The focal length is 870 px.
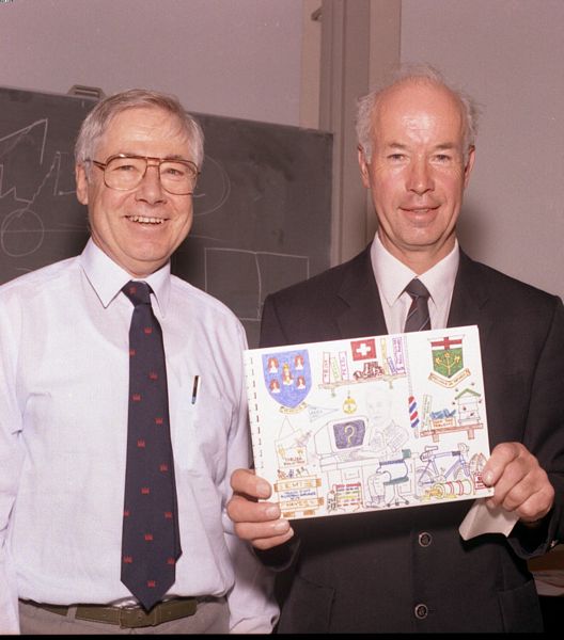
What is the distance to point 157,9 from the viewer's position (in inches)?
188

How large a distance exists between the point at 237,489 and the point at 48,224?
2.06 metres

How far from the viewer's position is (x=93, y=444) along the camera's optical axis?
7.02ft

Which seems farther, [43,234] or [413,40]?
[413,40]

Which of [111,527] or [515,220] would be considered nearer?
[111,527]

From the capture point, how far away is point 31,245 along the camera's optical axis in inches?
142

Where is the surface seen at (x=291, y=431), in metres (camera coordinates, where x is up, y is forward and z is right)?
(-0.24, 1.90, 0.02)

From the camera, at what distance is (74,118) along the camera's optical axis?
369cm

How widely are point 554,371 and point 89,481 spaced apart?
120 centimetres

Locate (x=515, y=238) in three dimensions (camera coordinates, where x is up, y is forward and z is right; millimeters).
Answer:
(387, 4105, 1106)

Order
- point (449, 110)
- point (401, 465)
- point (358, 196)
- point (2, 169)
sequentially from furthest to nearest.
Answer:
point (358, 196) → point (2, 169) → point (449, 110) → point (401, 465)

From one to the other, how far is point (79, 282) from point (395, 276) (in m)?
0.86

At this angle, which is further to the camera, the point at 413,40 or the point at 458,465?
the point at 413,40

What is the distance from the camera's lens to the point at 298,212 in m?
4.15

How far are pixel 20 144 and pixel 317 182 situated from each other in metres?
1.40

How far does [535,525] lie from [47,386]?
4.05 ft

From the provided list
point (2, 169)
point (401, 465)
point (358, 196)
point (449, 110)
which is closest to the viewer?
point (401, 465)

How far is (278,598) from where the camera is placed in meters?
2.44

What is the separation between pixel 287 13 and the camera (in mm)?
5164

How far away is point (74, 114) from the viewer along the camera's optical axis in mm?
3693

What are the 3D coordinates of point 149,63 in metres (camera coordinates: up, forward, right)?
(1.40, 4.73, -0.73)

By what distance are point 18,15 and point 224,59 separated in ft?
3.71

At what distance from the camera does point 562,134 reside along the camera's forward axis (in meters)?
4.09
